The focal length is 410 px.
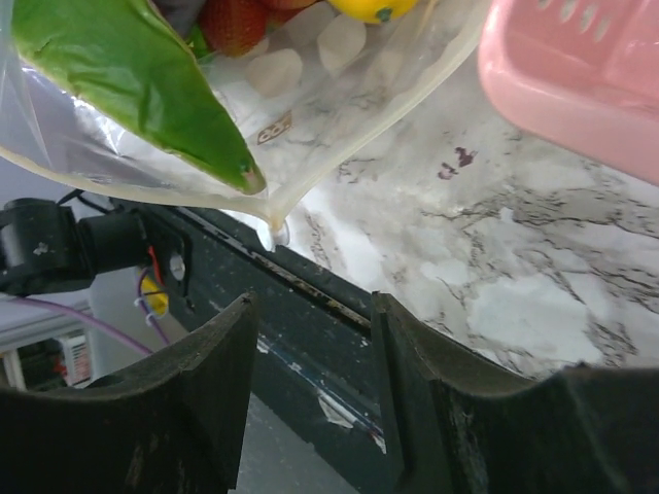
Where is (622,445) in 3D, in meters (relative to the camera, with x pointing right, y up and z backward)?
(0.021, -0.014, -0.029)

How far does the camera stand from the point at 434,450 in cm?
6.6

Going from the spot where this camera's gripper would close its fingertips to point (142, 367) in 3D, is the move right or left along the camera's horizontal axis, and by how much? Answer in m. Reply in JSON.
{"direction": "left", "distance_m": 0.033}

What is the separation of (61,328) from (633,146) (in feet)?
2.713

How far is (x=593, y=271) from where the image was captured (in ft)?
0.532

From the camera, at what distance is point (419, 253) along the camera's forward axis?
0.718 ft

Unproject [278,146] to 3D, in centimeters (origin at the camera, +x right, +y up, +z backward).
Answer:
(-3.8, 7.2, -28.1)

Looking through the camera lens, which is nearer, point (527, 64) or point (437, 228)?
point (527, 64)

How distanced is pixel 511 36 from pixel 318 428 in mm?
296

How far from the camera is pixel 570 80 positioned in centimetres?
11.9

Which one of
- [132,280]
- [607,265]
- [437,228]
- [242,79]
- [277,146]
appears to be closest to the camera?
[607,265]

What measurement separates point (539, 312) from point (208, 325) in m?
0.146

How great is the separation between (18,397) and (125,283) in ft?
1.901

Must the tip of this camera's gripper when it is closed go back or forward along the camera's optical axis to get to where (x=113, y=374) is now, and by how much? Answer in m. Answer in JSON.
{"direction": "back", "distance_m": 0.072}

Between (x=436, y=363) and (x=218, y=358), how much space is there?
52 millimetres

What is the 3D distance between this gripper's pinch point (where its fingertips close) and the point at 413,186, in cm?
9.6

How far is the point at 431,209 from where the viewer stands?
0.682ft

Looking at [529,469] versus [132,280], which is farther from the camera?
[132,280]

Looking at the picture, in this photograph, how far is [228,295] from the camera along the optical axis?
373 mm

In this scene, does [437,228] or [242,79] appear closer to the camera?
[437,228]

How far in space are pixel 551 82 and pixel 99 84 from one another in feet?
0.423

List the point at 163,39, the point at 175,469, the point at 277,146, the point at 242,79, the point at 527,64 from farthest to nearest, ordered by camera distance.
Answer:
the point at 277,146 → the point at 242,79 → the point at 163,39 → the point at 527,64 → the point at 175,469

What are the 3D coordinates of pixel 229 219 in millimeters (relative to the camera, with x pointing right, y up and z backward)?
(-90, 26, -353)

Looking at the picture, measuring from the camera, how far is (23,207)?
36.7 centimetres

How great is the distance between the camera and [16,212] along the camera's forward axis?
1.191 feet

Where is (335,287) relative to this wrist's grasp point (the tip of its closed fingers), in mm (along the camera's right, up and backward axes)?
(7, -6, -123)

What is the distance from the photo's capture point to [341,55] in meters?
0.227
